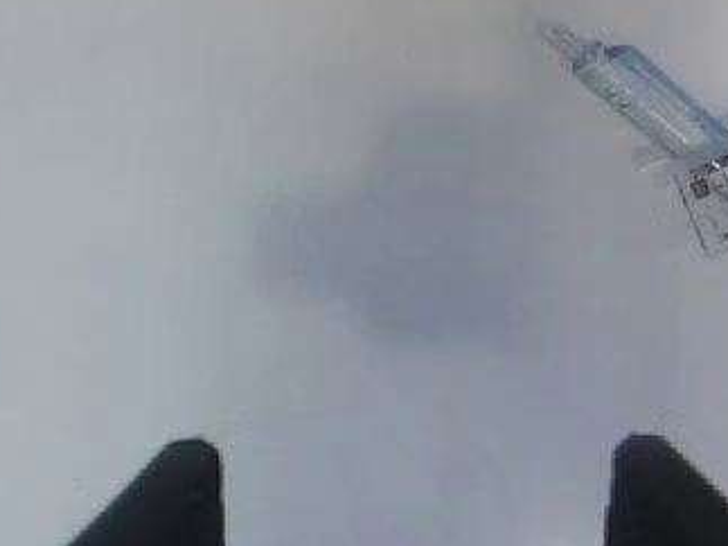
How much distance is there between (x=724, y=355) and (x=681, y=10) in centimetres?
10.4

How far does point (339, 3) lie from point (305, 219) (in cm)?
6.2

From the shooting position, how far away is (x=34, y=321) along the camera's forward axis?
28.0 centimetres

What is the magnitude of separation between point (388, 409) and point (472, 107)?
0.088 m

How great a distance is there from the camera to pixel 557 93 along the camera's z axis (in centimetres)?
31.8

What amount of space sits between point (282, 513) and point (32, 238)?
0.309 feet

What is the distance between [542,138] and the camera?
12.41 inches

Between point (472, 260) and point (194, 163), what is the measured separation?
8.0 cm

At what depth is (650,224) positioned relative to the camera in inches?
12.58

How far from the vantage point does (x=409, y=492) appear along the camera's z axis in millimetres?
296

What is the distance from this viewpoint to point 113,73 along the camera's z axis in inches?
11.45

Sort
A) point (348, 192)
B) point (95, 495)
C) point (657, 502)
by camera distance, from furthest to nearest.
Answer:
point (348, 192) > point (95, 495) > point (657, 502)

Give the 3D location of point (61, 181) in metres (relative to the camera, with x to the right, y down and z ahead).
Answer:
(-0.077, -0.023, 0.285)

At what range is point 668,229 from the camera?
0.320 metres

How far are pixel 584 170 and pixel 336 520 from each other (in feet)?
0.394

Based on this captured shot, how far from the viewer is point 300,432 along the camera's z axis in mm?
291

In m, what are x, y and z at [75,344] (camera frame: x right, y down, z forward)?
(-0.072, 0.018, 0.282)

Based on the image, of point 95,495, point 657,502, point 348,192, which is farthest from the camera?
point 348,192

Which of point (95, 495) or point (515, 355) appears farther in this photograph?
point (515, 355)

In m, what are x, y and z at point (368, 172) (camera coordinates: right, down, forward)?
(0.001, -0.028, 0.303)

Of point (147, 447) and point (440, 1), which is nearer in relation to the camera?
point (147, 447)

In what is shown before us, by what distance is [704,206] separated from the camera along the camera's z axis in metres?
0.317
